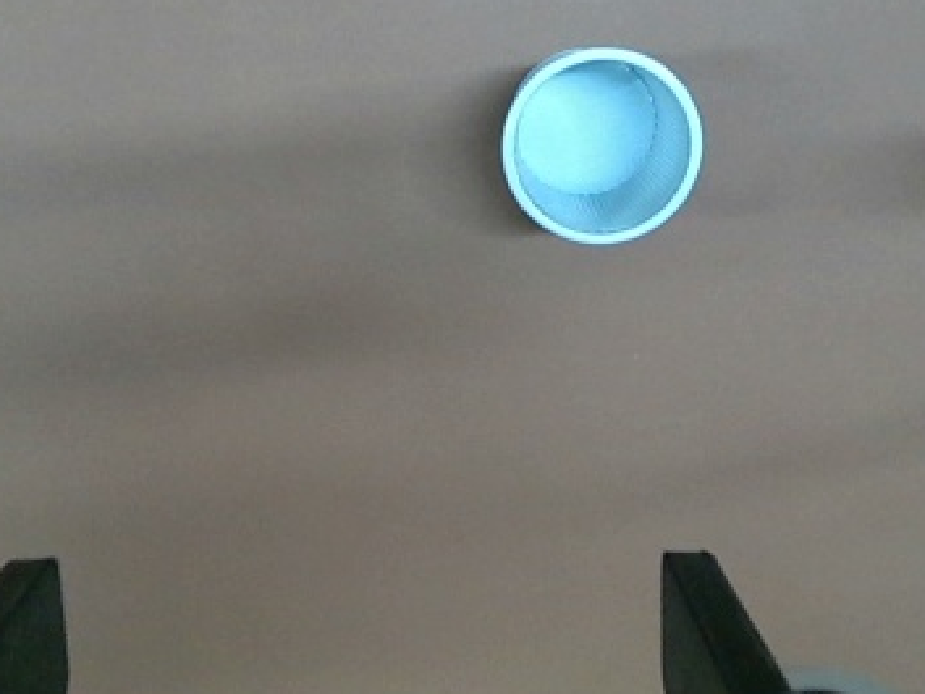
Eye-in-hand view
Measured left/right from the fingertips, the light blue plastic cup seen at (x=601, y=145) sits 10.7 centimeters to the right.
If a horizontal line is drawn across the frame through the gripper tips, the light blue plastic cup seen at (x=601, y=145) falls above it.
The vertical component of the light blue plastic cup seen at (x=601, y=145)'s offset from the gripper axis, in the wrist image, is 4.6 centimeters up.
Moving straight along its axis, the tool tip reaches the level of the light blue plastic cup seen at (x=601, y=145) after 39.4 centimeters.
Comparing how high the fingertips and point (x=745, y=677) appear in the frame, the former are higher.
